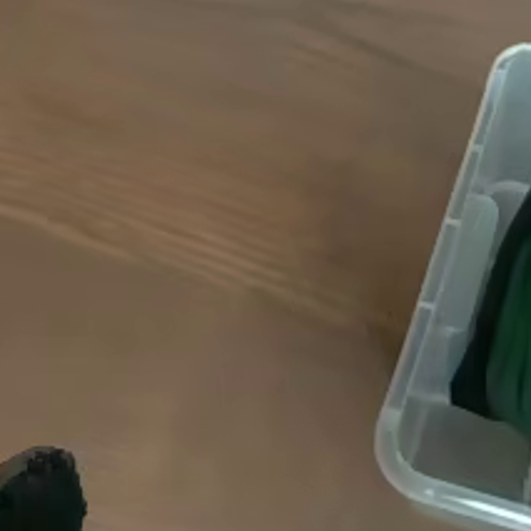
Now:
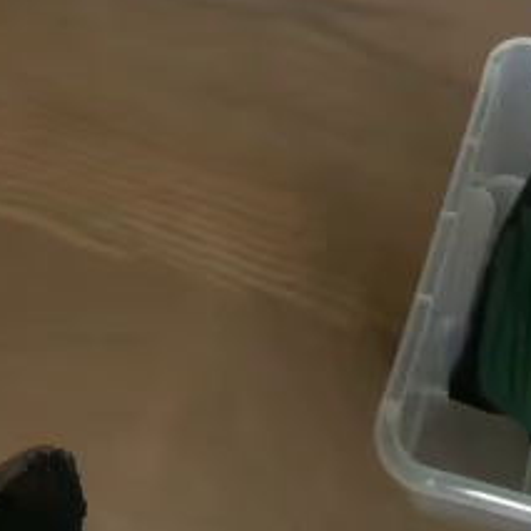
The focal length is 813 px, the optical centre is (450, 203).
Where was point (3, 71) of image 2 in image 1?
[5, 70]
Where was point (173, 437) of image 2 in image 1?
[172, 442]
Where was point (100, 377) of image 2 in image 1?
[100, 381]
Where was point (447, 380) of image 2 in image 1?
[449, 387]
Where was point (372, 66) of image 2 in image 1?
[376, 68]
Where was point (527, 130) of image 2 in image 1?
out of view
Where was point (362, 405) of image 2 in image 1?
[363, 411]
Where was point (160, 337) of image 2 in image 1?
[161, 341]
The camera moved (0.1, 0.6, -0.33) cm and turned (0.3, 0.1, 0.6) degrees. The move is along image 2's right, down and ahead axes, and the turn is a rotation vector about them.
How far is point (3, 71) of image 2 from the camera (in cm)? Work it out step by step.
In image 1: (5, 70)
Lens distortion: small
Without the rotation = (5, 70) rotated by (-0.3, -0.1, -0.6) degrees = (2, 79)
Shift in y = 79 − 71 = 8 px, too small to triangulate
Depth by eye ≈ 61.0 cm
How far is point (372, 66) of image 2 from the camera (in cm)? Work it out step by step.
In image 1: (376, 68)
Lens distortion: small
Without the rotation = (376, 68) rotated by (-0.3, -0.1, -0.6) degrees = (373, 73)
Shift in y = 73 − 66 = 7 px, too small to triangulate
Depth by eye ≈ 65.5 cm
